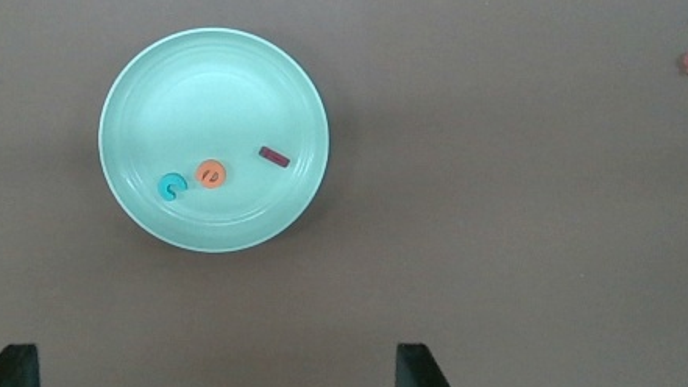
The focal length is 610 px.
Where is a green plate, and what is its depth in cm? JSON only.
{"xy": [212, 94], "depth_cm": 53.9}
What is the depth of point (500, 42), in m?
0.540
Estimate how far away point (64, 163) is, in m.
0.550
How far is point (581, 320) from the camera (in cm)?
58.9
